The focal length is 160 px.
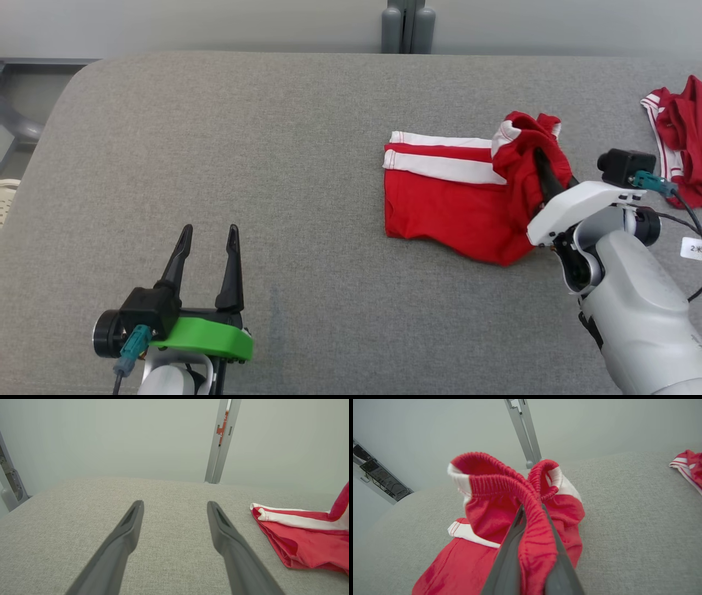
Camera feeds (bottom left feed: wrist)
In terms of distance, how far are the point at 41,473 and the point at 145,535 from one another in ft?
2.740

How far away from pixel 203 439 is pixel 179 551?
57.0cm

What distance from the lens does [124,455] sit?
2.366 ft

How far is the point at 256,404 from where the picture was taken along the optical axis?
0.613m

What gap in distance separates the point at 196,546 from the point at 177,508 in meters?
0.101

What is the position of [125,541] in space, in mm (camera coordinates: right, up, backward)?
(-24, -22, -75)

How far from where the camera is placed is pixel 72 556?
0.713ft

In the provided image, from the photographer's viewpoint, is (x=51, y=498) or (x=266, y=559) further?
(x=51, y=498)

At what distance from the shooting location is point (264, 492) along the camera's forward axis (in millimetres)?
450

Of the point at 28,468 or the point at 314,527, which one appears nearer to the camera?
the point at 314,527

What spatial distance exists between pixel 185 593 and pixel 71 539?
0.631ft

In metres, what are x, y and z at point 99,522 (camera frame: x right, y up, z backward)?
(-0.137, -0.046, -0.279)

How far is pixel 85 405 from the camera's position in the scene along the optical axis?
61.4 cm

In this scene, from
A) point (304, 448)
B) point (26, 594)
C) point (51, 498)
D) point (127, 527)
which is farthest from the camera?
point (304, 448)

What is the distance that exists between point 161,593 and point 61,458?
0.814 meters

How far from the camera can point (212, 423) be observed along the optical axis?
2.141 feet

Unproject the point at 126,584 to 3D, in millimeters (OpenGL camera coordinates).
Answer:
(-60, -110, -193)

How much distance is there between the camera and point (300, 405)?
61.4 centimetres

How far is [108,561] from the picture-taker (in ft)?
0.209

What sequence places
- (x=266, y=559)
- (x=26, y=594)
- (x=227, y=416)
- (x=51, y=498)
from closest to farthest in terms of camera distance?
1. (x=26, y=594)
2. (x=266, y=559)
3. (x=51, y=498)
4. (x=227, y=416)

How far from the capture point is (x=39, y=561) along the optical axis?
0.673 feet

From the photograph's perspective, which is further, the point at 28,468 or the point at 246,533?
the point at 28,468

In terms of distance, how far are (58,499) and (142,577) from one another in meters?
0.282
